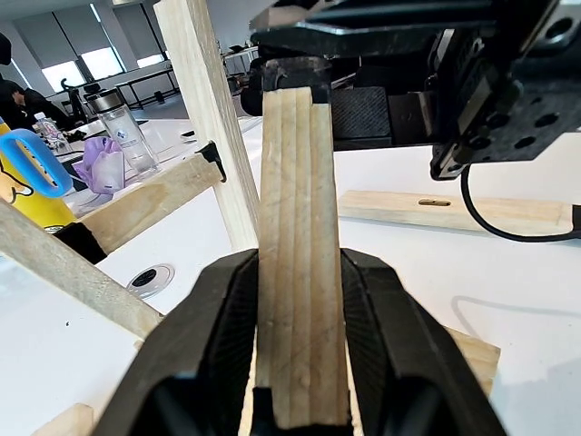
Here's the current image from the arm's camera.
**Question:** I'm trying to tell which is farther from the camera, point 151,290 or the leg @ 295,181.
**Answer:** Point 151,290

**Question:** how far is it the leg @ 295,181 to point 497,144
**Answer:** Roughly 3.2 inches

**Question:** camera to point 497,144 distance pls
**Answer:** Roughly 4.3 inches

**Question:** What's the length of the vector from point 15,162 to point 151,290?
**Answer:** Roughly 11.5 inches

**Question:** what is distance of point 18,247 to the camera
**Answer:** Roughly 5.0 inches

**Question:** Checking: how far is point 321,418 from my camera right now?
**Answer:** Roughly 2.9 inches

